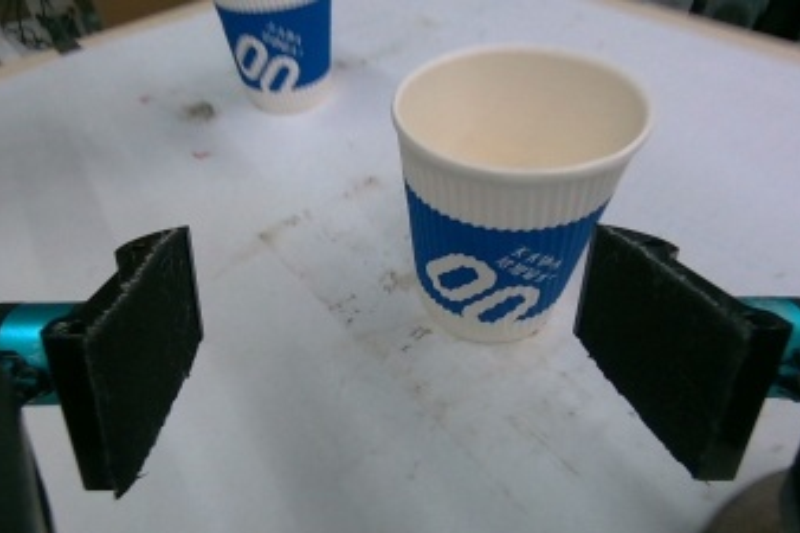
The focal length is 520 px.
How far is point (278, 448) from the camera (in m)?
0.186
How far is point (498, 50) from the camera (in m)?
0.186
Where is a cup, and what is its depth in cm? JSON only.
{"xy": [524, 119], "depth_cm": 19.4}
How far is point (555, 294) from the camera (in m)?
0.192
